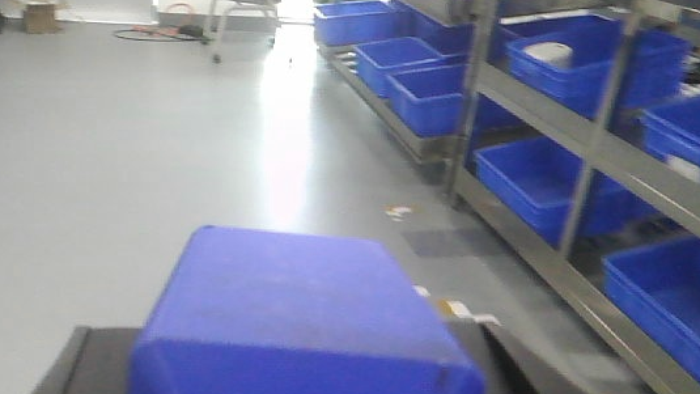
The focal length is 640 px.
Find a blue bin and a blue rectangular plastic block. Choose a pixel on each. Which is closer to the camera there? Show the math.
Blue bin: pixel (437, 101), depth ≈ 246.6 cm
Blue rectangular plastic block: pixel (295, 369), depth ≈ 7.3 cm
Comparison: 7.3 < 246.6
Closer to the camera: blue rectangular plastic block
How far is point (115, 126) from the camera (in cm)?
291.4
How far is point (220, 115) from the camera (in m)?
3.147
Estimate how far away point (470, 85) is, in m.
2.280
